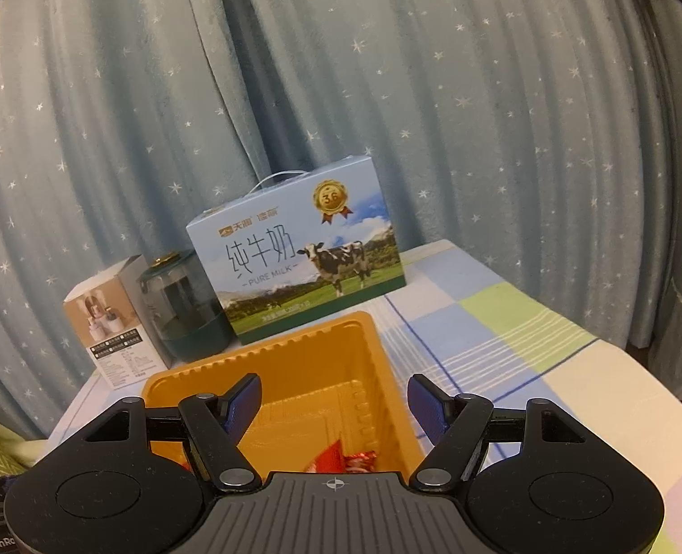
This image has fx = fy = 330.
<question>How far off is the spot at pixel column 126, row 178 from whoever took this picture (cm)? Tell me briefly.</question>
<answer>Maybe 57.8 centimetres.</answer>
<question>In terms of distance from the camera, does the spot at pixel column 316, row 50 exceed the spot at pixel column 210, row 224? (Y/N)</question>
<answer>Y</answer>
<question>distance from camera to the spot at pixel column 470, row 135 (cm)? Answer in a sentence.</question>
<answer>The spot at pixel column 470, row 135 sits about 63.5 centimetres away.</answer>
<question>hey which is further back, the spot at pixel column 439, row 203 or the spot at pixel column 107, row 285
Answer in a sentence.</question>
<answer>It would be the spot at pixel column 439, row 203.</answer>
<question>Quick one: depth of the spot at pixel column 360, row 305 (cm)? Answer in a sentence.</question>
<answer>The spot at pixel column 360, row 305 sits about 50.3 centimetres away.</answer>
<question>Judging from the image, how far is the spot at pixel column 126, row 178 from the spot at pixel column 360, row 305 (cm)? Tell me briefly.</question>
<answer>About 54.6 centimetres, straight-line.</answer>
